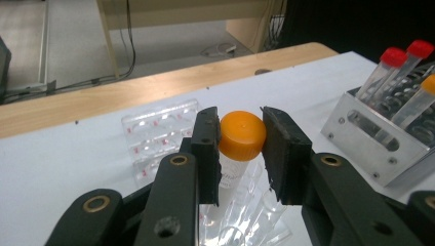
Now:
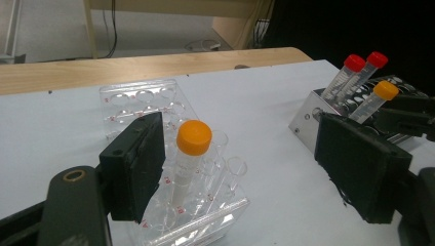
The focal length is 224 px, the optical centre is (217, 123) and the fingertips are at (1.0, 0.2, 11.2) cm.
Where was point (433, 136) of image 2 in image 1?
out of view
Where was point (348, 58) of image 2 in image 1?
[385, 53]
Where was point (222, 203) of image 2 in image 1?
[263, 237]
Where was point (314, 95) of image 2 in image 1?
[348, 97]
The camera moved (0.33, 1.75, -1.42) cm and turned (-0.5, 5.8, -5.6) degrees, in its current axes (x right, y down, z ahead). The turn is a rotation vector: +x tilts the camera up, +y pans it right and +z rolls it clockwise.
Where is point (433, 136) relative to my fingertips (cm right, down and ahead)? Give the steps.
Same point in image 1: out of view, so can't triangulate
Depth ~ 20.9 cm
Right of the camera ~ 20.4 cm
Down from the camera ~ 1.3 cm
From the fingertips = (right, down, depth) - fingertips = (20.4, 1.3, 20.9) - (1.0, 0.2, 11.2) = (19.4, 1.1, 9.7) cm
Between the fingers? no
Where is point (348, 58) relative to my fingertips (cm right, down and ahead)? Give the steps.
Same point in image 1: (385, 53)
Lens distortion: small
With the camera's turn undone = (385, 53) rotated by (0.5, -5.8, 5.6) degrees = (358, 70)
Parallax in y = 70 - 58 = 12 px
Pixels from centre = 70 - 123 = -53 px
Depth = (focal length * move down - pixels from centre * move ahead) / parallax = (224 * 1.75 - (-53) * (-1.42)) / 12 = (392 - 75.26) / 12 = 316.74 / 12 = 26.4 cm
Right of the camera ~ 15.6 cm
Down from the camera ~ -7.7 cm
From the fingertips = (right, down, depth) - fingertips = (15.6, -7.7, 26.4) - (1.0, 0.2, 11.2) = (14.6, -7.9, 15.2) cm
Between the fingers? no
